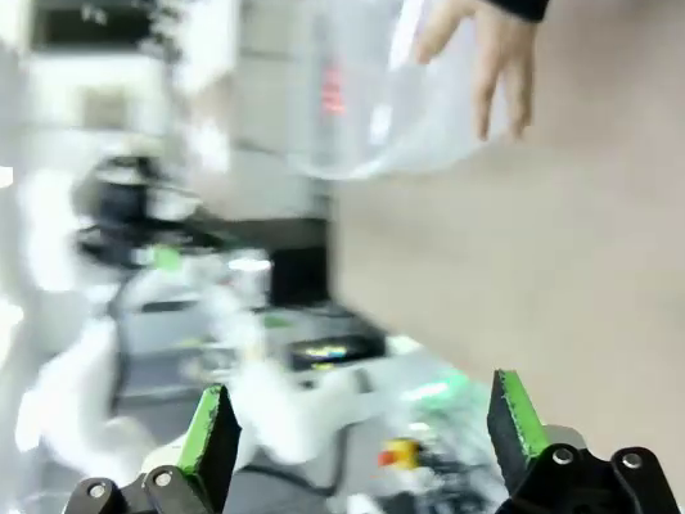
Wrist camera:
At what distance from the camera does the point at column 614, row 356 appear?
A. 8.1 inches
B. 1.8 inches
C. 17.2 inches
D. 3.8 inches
C.
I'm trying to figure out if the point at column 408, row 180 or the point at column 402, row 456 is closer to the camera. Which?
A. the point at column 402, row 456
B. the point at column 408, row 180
B.
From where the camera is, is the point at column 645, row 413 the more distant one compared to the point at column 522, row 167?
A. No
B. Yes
A.
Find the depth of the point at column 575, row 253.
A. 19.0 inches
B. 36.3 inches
A.
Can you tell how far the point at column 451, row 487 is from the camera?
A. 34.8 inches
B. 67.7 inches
A.
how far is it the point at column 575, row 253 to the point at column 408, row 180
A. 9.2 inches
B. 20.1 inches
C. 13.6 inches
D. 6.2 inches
C.
